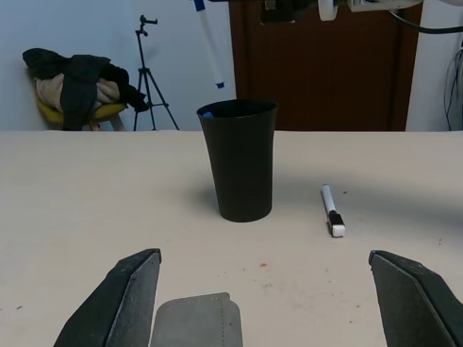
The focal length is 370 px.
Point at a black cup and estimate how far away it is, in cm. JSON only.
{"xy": [237, 125], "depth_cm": 33.5}
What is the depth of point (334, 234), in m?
0.351
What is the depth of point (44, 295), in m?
0.319
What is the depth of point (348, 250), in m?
0.332
